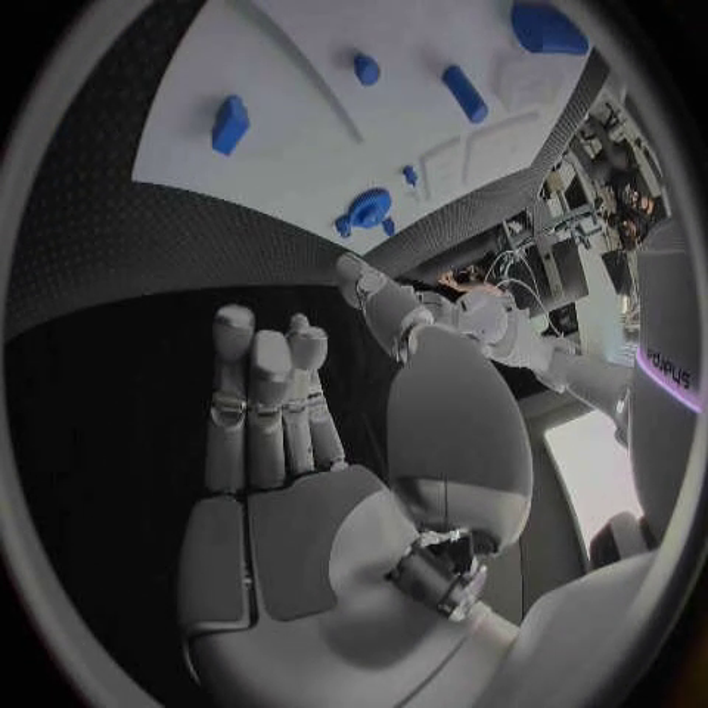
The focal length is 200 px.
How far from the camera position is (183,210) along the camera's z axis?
122mm

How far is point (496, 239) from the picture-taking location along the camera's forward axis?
1090mm

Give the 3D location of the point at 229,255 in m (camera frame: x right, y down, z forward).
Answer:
(-0.151, -0.101, 0.216)

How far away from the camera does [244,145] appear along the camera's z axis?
10.2 cm

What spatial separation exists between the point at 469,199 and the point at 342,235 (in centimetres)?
29.2

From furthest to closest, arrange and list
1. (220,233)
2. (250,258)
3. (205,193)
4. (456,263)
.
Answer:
(456,263)
(250,258)
(220,233)
(205,193)

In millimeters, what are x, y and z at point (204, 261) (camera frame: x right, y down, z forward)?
(-175, -91, 197)

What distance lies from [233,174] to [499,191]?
0.487 m

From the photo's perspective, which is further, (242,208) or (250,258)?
(250,258)

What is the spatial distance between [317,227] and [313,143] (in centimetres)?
12.5

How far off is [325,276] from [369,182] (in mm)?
264

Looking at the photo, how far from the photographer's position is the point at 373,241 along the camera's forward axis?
14.58 inches

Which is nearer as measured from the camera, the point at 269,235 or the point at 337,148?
the point at 337,148

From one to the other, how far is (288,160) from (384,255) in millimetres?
391

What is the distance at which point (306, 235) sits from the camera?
0.862ft

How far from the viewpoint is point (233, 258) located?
22.8 centimetres

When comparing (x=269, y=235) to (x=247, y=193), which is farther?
(x=269, y=235)

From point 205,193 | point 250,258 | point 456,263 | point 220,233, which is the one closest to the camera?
point 205,193

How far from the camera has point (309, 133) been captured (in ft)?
0.381

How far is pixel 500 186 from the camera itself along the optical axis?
0.927 feet

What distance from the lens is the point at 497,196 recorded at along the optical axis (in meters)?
0.325

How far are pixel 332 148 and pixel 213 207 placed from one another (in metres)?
0.116

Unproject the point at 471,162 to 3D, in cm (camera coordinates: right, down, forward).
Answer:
(17.2, -21.4, 19.7)
